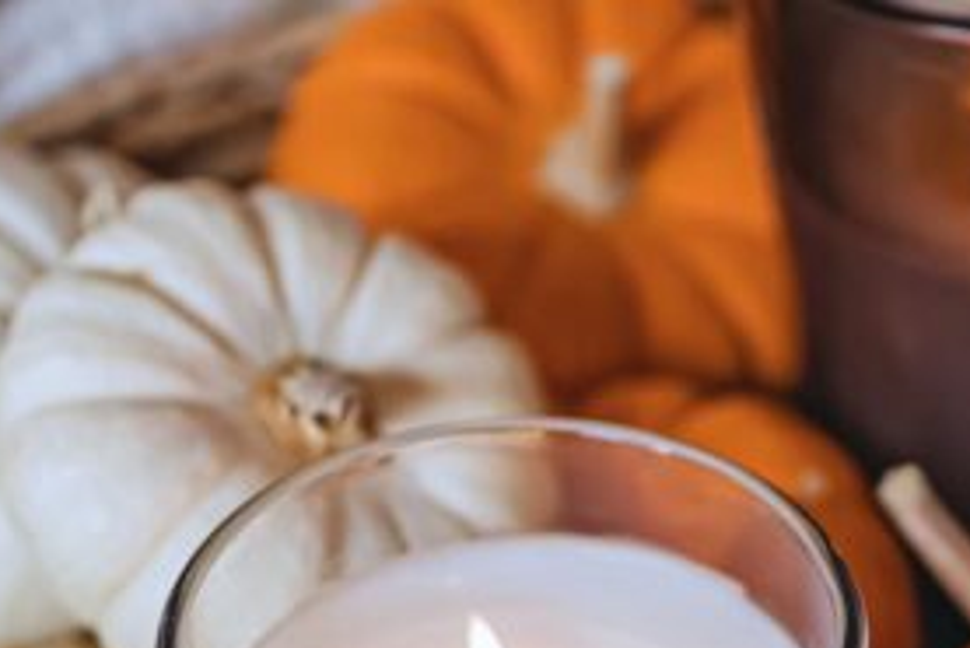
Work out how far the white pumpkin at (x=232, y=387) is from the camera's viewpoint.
58.6 cm

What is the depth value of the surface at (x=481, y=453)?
55.5 cm

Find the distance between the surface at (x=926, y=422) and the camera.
63.2 cm

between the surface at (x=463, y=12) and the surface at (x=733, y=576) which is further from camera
the surface at (x=463, y=12)

